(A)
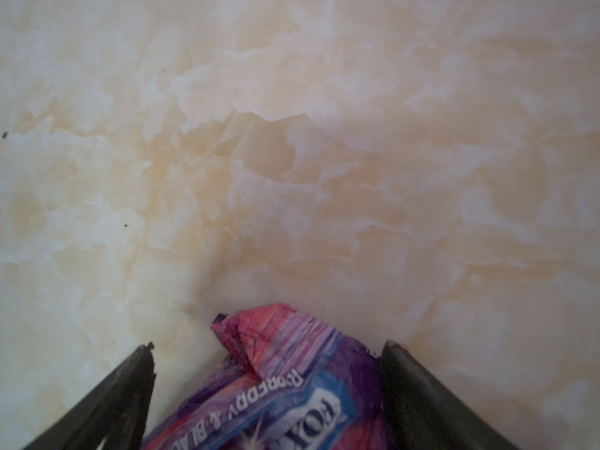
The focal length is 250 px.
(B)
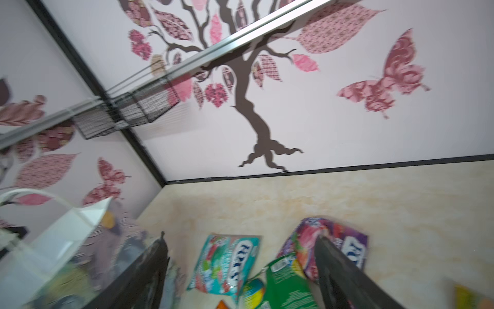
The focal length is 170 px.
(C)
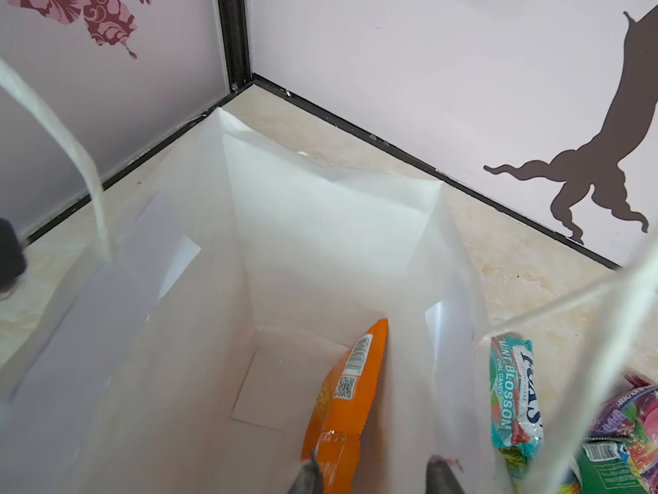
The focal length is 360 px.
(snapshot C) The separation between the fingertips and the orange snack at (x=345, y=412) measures 15.7 centimetres.
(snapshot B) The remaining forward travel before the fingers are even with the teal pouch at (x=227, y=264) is 16.4 centimetres.
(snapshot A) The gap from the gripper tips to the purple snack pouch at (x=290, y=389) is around 2.5 centimetres.
